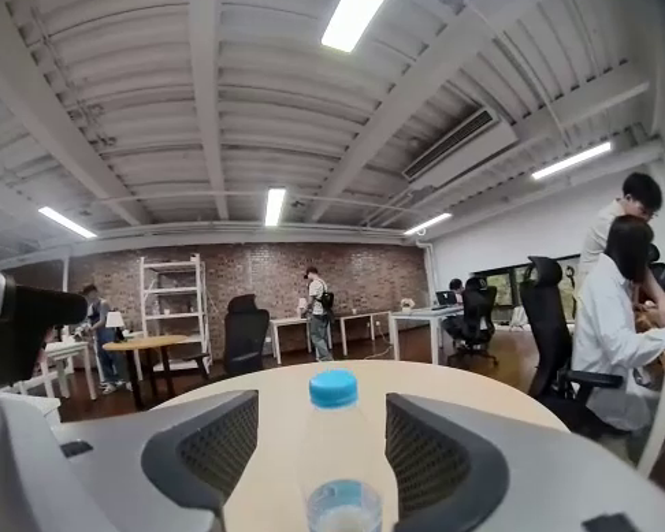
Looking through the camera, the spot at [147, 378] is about 2.32 metres away.
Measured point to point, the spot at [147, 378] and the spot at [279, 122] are 4.21 metres apart.
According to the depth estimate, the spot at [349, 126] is 2.29 metres from the camera.
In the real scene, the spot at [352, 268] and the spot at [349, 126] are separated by 3.29 metres, point to point.
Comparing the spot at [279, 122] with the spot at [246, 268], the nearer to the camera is the spot at [279, 122].
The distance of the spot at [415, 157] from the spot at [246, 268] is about 3.64 metres.
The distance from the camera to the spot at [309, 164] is 2.93 metres.
